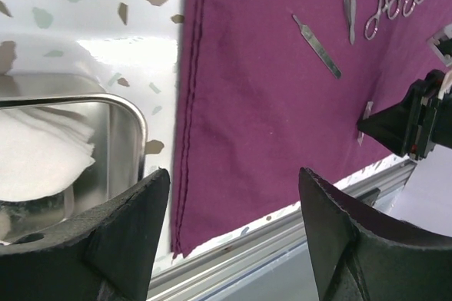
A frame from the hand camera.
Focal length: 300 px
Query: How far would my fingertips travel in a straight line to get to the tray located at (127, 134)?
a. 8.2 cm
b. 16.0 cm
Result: a. 8.2 cm
